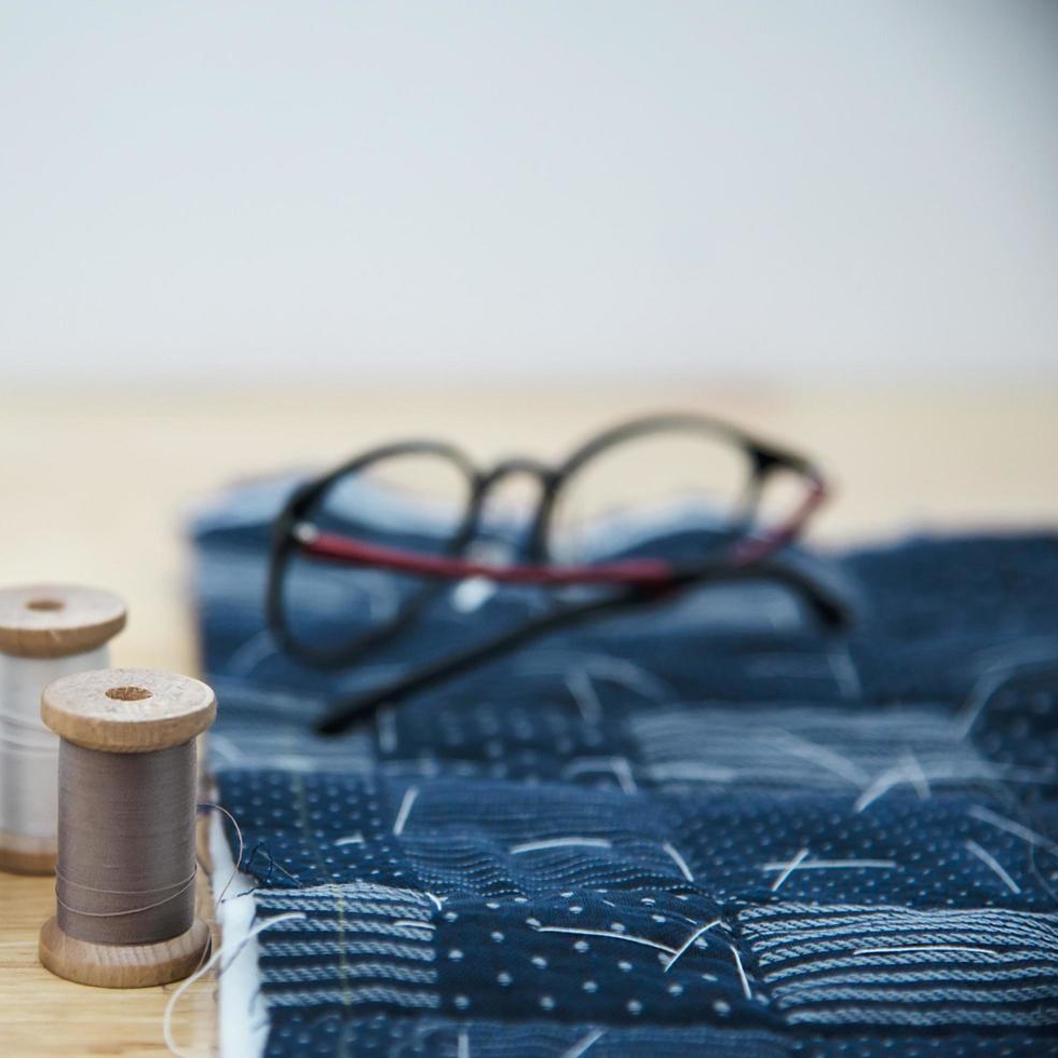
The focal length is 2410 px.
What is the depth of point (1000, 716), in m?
0.51
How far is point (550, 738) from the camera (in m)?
0.49
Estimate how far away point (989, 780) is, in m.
0.47
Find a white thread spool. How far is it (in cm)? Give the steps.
Location: (11, 711)
Edge pixels: (5, 870), (50, 585)
Apparent size = sqrt((50 - 5)^2 + (870 - 585)^2) = 289 px
Real size: about 5.1 cm
Distance = focal length * real size / apparent size = 2410 * 5.1 / 289 = 42.5 cm
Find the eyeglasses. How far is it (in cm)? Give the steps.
Location: (538, 542)
Edge pixels: (267, 589), (823, 490)
Apparent size = sqrt((823 - 267)^2 + (589 - 490)^2) = 565 px
Real size: about 14.2 cm
Distance = focal length * real size / apparent size = 2410 * 14.2 / 565 = 60.6 cm
